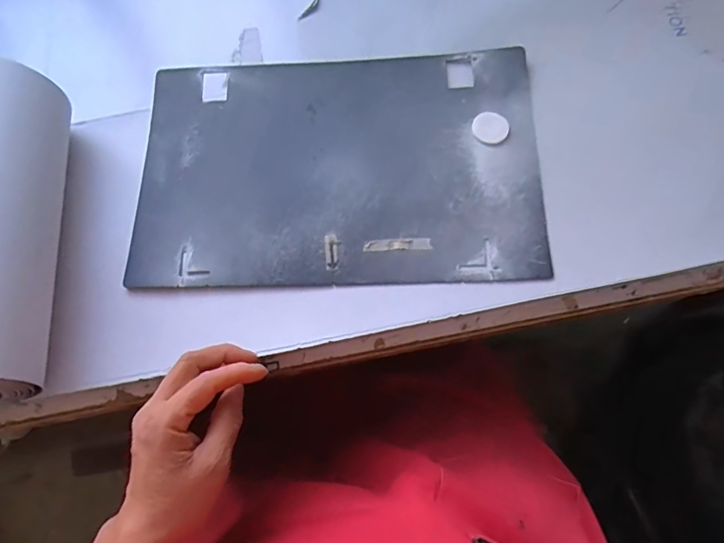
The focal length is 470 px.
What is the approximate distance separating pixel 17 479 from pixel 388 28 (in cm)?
131.5

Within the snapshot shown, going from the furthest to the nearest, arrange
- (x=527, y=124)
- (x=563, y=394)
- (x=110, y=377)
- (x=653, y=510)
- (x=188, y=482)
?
(x=563, y=394) > (x=653, y=510) > (x=527, y=124) > (x=110, y=377) > (x=188, y=482)

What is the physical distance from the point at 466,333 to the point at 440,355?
0.200 meters

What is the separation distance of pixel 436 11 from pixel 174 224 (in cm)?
36.1

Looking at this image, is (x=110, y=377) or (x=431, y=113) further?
(x=431, y=113)

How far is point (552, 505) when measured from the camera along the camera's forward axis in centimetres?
39.1

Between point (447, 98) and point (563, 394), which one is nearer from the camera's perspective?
point (447, 98)

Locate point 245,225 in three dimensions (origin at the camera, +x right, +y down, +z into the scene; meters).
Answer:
(-0.101, -0.040, 0.411)

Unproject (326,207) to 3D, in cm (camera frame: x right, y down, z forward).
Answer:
(-3.1, -5.5, 40.8)

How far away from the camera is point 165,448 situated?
0.972 feet

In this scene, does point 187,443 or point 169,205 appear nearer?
point 187,443

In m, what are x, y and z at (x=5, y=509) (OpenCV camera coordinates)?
(-0.872, 0.582, 1.154)

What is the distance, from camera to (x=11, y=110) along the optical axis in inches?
20.36

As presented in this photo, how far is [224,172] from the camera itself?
432 millimetres

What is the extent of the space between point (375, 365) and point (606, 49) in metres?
0.426

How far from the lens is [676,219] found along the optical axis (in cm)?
40.1

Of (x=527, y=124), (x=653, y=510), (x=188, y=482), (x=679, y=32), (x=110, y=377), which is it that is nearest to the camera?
(x=188, y=482)

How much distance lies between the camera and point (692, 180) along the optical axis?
414 mm

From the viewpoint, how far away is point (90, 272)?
1.302ft

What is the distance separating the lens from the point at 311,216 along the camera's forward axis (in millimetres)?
407

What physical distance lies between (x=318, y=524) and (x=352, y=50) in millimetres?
451

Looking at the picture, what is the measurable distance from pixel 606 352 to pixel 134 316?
0.807 meters

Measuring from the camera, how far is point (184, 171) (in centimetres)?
43.5
